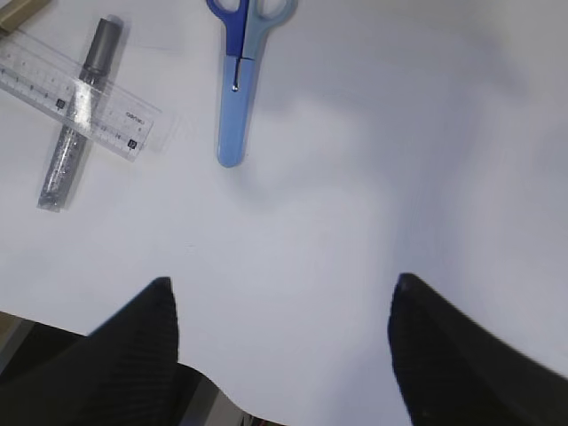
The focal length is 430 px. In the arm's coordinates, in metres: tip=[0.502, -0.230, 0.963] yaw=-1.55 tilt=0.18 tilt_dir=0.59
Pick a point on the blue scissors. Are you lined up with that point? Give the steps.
Blue scissors: pixel (247, 27)
Going straight down, the gripper lands at: (302, 164)
Gap right in the picture ≈ -0.034 m
Gap up in the picture ≈ 0.084 m
Picture right, in the arm's axes = (cos(yaw), sin(yaw)) = (cos(-1.55), sin(-1.55)) = (0.021, -1.000)
Picture up, in the arm's axes = (-sin(yaw), cos(yaw)) = (1.000, 0.021)
Move = gap right × picture right + gap up × picture up = -0.034 × (0.021, -1.000) + 0.084 × (1.000, 0.021) = (0.083, 0.036) m
New position = tip + move = (0.502, -0.230) + (0.083, 0.036) = (0.585, -0.194) m
Distance to move = √(0.083² + 0.036²) = 0.090 m
Lined up (within 0.02 m)? 0.090 ≥ 0.02, so no
